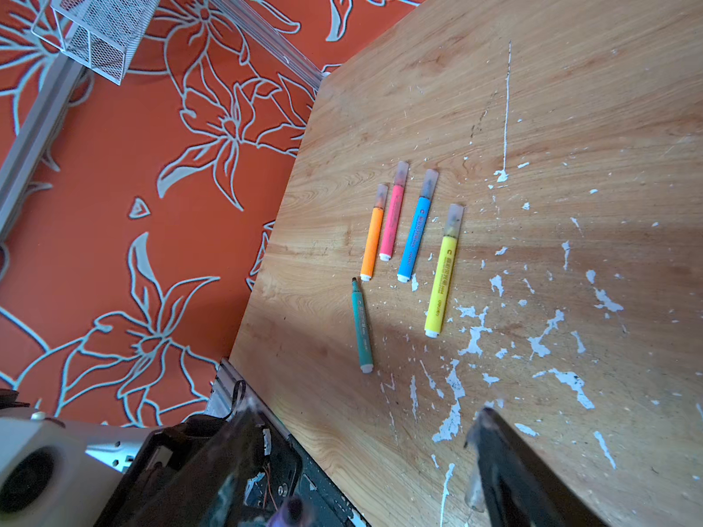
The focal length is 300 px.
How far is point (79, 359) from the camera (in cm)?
54.9
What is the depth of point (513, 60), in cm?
33.8
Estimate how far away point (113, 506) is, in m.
0.152
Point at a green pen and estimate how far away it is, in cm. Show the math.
Location: (361, 326)
Edges: (355, 277), (367, 372)
Apparent size = sqrt((367 - 355)^2 + (372 - 277)^2) = 96 px
Real size: about 12.2 cm
Distance = focal length * real size / apparent size = 300 * 12.2 / 96 = 38.1 cm
